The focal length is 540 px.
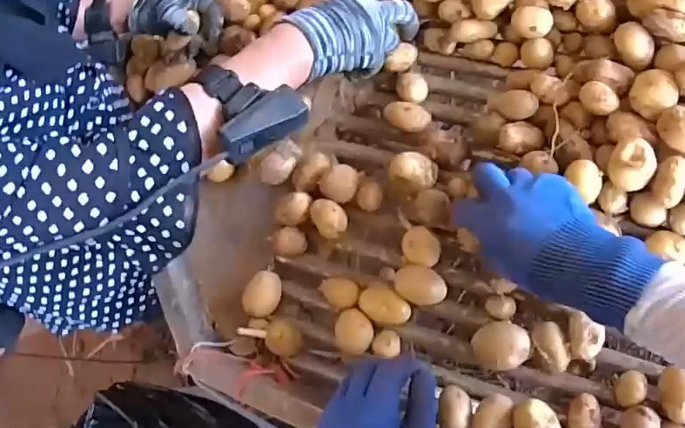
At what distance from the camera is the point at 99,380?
5.177ft

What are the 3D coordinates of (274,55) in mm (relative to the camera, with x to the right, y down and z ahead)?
(-59, -130, 425)

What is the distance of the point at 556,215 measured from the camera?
355mm

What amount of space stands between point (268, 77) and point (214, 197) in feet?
0.744

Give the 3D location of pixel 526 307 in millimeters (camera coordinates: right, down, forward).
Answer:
(159, 80, 439)

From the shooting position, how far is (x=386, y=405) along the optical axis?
1.262ft

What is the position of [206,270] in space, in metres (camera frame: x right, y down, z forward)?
(-0.154, 0.060, 0.588)

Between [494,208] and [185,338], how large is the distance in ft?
1.073

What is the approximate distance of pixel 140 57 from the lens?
70.3 centimetres

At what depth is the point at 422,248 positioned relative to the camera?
0.470 meters

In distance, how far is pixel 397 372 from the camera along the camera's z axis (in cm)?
39.5

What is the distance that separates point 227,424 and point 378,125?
0.444 m

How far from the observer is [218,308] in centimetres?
56.7

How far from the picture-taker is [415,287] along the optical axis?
1.530 ft

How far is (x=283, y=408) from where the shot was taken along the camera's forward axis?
44.7 centimetres
